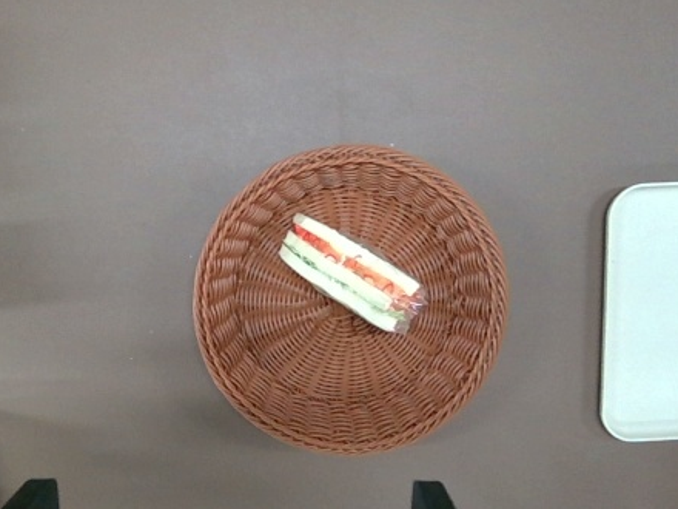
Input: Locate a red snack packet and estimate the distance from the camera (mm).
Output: red snack packet not visible
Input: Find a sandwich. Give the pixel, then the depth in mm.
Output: [349, 275], 515 mm
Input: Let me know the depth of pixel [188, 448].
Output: ~615 mm
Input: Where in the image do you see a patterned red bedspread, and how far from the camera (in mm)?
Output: patterned red bedspread not found
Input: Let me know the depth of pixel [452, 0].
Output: ~601 mm
